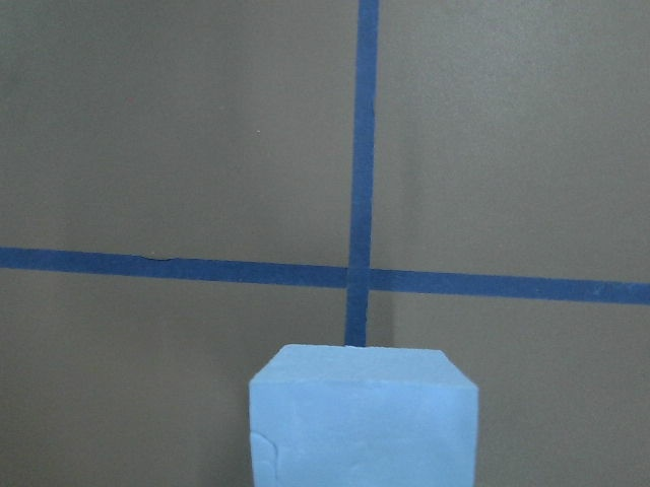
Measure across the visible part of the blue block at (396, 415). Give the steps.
Physical span ≈ 6.0 cm
Opposite edges: (250, 415), (477, 415)
Span in pixels = 477 − 250 = 227 px
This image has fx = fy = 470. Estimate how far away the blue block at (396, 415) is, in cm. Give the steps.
Distance from the camera = focal length × physical span / span in pixels = 470 × 6.0 / 227 = 12.4 cm
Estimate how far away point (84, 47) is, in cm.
23.2
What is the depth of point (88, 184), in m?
0.23
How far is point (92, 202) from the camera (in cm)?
22.6
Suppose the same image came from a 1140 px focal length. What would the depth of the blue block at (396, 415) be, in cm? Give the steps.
Distance from the camera = focal length × physical span / span in pixels = 1140 × 6.0 / 227 = 30.1 cm
